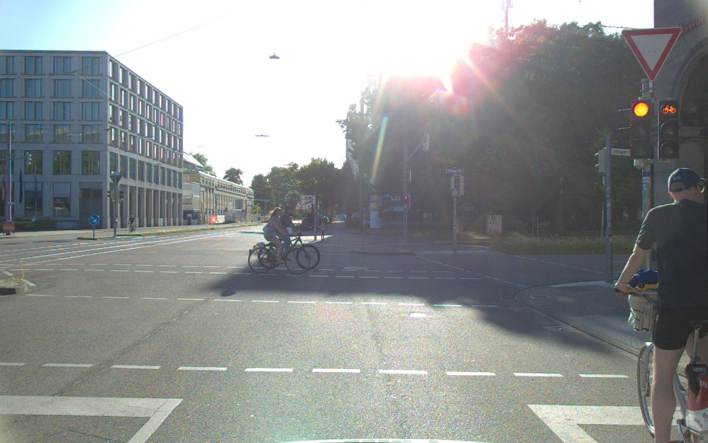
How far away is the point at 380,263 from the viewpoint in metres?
20.4

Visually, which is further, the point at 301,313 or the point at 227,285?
the point at 227,285

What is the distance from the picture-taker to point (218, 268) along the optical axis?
17864 mm

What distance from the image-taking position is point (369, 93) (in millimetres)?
51030

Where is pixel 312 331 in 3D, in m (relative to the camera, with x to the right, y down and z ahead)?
(-0.67, 1.51, 8.30)

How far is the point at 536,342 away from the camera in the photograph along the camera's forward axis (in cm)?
790

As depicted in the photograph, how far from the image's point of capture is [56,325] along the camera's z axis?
8365 millimetres

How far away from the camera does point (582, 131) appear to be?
42.9 metres

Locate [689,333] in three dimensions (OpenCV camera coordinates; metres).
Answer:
(2.00, 0.67, 3.61)

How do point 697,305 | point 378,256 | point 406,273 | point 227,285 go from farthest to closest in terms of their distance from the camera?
point 378,256 > point 406,273 > point 227,285 > point 697,305

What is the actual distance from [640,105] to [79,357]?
26.2ft

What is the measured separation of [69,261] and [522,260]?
1565 cm

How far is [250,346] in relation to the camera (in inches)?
293

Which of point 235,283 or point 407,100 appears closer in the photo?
point 235,283

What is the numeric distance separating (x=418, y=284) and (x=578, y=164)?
3207 cm

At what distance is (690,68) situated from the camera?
43.1 ft

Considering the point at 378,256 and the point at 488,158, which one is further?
the point at 488,158

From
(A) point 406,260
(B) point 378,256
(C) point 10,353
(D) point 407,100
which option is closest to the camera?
(C) point 10,353

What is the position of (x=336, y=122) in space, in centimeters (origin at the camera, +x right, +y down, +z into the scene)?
(-209, -795, 5218)

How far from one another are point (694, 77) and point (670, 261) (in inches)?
455

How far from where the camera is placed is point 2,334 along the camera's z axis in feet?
25.3

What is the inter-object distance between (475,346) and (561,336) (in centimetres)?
161

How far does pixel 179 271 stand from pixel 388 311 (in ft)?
26.9
